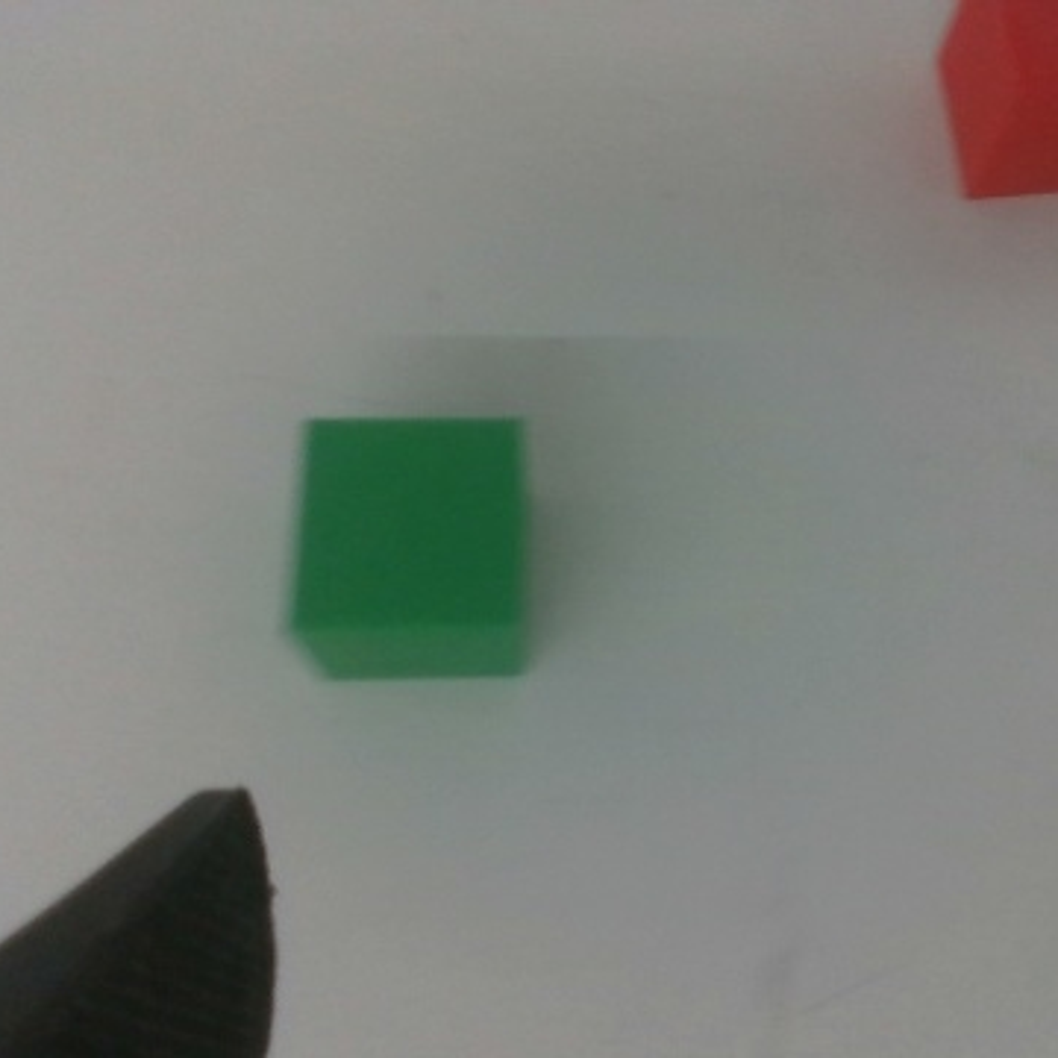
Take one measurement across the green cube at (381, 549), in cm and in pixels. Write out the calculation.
Actual span ≈ 4.9 cm
Edge pixels: (298, 549), (524, 549)
Apparent span = 524 − 298 = 226 px
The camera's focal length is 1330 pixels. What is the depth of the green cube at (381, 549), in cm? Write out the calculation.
Depth = focal length × actual span ÷ apparent span = 1330 × 4.9 ÷ 226 = 28.8 cm
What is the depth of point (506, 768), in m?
0.330
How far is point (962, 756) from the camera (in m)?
0.337
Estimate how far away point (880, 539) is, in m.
0.355
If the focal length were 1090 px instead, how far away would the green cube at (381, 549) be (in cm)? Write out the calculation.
Depth = focal length × actual span ÷ apparent span = 1090 × 4.9 ÷ 226 = 23.6 cm
